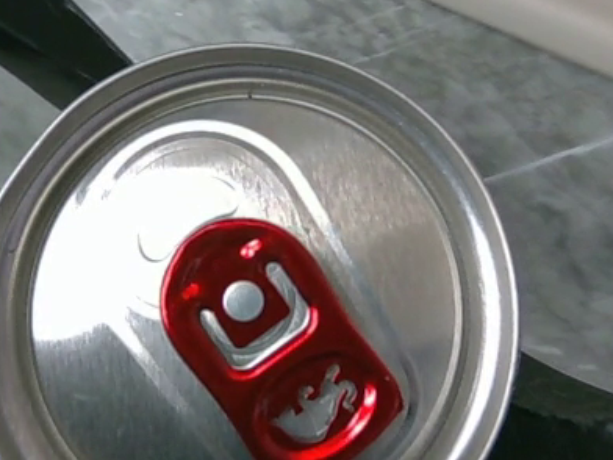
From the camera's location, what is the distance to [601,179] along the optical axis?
27.7 centimetres

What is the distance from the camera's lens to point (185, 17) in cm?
32.7

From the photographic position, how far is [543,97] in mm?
283

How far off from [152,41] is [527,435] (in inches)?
13.18

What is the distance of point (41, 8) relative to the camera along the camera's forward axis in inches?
4.69

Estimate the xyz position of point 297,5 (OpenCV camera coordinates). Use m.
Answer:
(-0.005, -0.116, 0.312)

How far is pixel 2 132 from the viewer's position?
1.168 ft

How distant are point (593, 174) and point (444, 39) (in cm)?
9.2

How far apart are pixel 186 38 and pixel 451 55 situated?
140mm

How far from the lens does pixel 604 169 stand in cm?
27.6

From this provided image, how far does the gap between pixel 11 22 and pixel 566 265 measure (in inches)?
9.67

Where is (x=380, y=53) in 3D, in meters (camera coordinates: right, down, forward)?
(0.037, -0.087, 0.301)

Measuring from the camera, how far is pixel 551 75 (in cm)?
28.2

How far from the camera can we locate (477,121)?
0.290 metres

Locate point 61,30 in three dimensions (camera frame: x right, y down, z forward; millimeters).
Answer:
(-50, -41, 121)

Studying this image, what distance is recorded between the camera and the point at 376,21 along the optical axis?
30.2cm

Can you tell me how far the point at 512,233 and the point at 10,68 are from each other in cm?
22.5

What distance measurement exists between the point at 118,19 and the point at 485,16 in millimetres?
199
